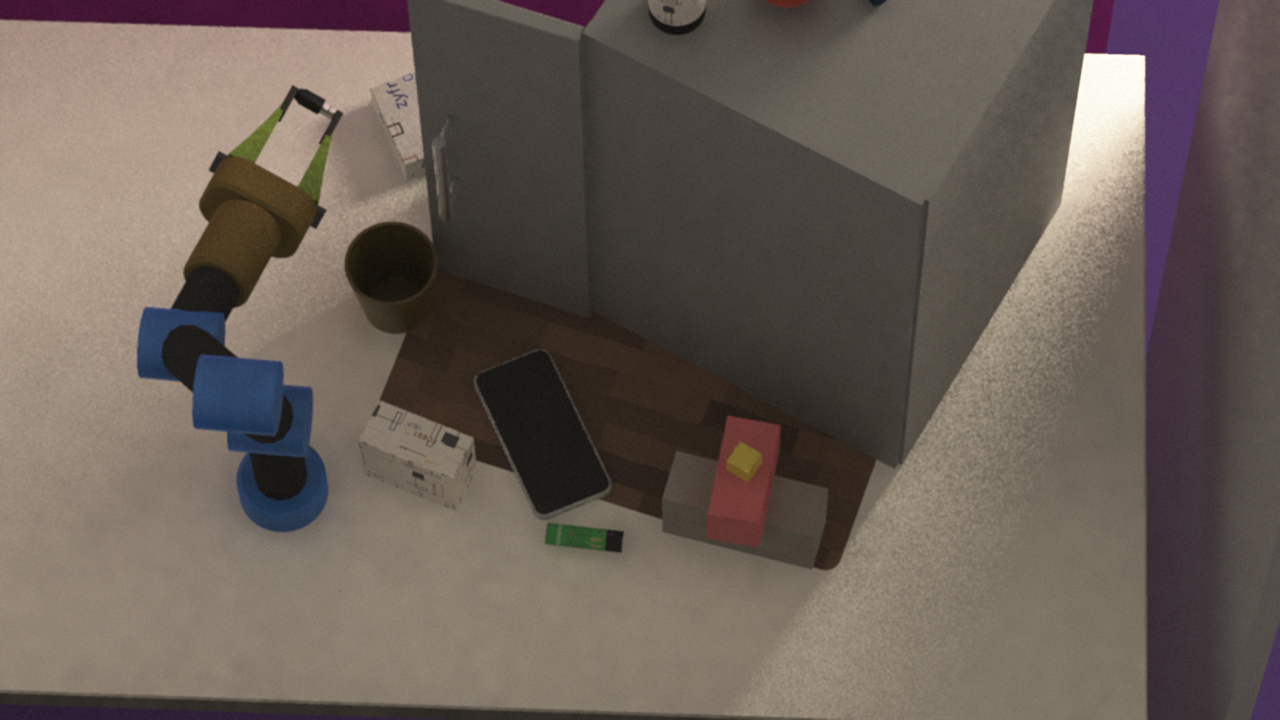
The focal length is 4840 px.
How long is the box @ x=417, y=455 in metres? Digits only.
0.10

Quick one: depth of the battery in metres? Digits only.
4.06

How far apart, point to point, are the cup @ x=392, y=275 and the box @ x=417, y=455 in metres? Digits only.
0.21

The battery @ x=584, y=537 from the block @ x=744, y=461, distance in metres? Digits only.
0.18

